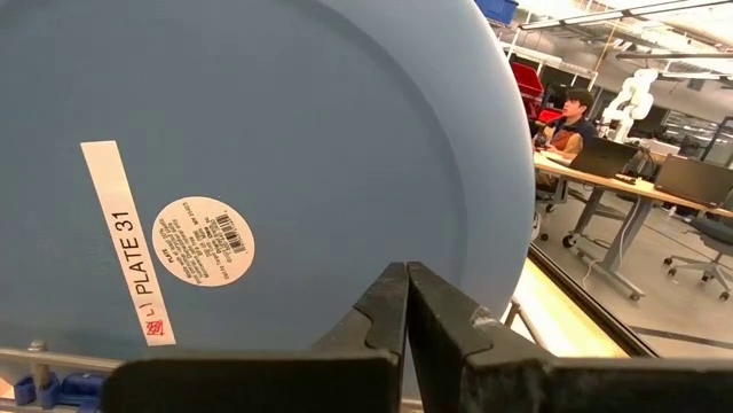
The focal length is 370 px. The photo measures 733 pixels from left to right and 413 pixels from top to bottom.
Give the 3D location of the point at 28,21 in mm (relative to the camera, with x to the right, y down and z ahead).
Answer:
(-101, -56, 109)

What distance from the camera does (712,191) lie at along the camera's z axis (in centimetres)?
226.9

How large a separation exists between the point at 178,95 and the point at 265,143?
0.031 metres

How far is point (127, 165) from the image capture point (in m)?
0.127

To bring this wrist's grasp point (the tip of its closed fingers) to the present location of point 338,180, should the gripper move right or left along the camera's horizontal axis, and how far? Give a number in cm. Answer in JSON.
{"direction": "left", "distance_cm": 2.1}

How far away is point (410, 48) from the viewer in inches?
4.67

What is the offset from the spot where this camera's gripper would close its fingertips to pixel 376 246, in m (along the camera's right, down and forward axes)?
(-0.008, -0.004, 0.034)

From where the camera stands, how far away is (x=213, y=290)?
0.481ft

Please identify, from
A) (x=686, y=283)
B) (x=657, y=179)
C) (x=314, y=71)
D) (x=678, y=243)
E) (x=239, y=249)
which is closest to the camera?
(x=314, y=71)

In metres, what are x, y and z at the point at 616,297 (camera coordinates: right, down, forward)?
(1.731, 0.623, 2.557)

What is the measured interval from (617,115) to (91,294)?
3795mm

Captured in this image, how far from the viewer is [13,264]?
0.136 meters

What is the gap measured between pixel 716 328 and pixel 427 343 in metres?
3.405

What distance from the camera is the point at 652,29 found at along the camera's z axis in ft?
14.503

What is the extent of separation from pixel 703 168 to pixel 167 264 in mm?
3077

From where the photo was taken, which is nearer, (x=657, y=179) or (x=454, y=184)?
(x=454, y=184)

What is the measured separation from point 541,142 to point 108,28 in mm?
2879

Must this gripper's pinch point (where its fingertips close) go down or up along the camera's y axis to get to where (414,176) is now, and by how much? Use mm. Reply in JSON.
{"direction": "up", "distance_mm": 30}

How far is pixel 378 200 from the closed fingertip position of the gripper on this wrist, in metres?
0.036

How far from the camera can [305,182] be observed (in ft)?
0.437

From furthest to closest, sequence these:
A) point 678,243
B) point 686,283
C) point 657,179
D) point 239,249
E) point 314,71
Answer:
point 678,243 > point 686,283 > point 657,179 > point 239,249 > point 314,71

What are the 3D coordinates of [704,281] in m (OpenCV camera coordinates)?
(2.998, 0.653, 3.264)

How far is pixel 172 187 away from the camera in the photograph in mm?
131

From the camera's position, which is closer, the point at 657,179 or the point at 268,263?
the point at 268,263

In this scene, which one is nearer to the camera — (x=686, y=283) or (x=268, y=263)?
(x=268, y=263)

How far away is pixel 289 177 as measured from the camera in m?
0.132

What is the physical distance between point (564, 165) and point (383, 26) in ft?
8.697
